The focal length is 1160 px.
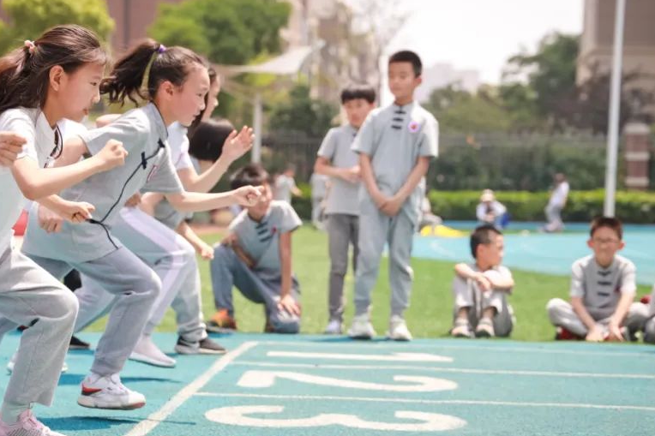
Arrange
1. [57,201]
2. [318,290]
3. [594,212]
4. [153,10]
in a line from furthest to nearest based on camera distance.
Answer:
[153,10] > [594,212] > [318,290] > [57,201]

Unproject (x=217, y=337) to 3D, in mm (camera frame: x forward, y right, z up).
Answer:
(9343, -889, -962)

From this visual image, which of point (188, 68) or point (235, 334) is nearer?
point (188, 68)

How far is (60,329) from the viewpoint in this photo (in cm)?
446

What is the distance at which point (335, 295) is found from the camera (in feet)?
33.0

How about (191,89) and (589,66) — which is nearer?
(191,89)

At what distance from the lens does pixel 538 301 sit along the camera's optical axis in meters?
13.6

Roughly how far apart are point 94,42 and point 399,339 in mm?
4991

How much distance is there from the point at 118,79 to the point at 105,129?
68cm

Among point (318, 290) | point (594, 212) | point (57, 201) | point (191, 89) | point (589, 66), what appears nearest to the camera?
point (57, 201)

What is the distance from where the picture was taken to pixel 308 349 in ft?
28.1

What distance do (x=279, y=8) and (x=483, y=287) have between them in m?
35.7

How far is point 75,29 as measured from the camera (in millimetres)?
4832

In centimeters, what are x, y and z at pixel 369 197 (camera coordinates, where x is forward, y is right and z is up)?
(941, 34, 17)

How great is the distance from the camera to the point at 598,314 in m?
9.94

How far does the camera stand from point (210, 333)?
31.6ft

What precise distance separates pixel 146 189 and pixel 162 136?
56 cm

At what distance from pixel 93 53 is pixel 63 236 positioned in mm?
1168

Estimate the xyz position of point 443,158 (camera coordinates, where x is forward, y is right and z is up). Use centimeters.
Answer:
(4212, 418, 213)

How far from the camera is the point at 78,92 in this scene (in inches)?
185

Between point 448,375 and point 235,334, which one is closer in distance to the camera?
point 448,375

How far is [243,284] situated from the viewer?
10.2 metres

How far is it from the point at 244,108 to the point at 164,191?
38540 millimetres
